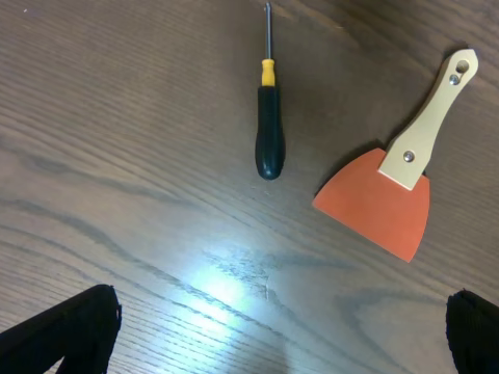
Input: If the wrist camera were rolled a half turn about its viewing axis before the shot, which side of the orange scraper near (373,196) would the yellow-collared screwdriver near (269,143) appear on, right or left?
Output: Right
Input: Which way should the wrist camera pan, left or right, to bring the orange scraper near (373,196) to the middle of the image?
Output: Right
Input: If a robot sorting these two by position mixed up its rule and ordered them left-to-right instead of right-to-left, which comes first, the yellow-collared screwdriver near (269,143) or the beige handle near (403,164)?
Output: The yellow-collared screwdriver
